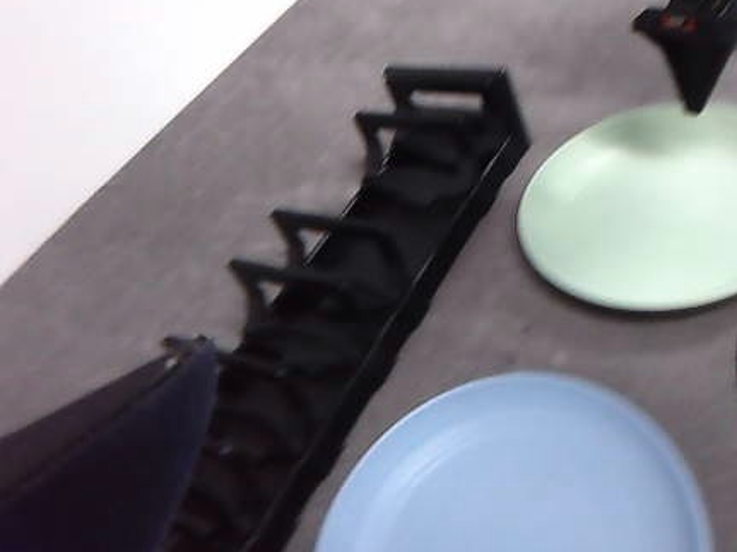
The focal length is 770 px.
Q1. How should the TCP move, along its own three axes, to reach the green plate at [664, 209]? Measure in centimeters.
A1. 13.1 cm right, 12.6 cm down and 39.7 cm forward.

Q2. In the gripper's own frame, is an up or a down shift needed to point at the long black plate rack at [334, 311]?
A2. Down.

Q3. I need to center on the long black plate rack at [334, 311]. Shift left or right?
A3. Left.

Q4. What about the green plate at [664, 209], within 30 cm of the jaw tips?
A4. Nope.

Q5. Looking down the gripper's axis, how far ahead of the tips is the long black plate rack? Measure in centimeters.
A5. 36.0 cm.

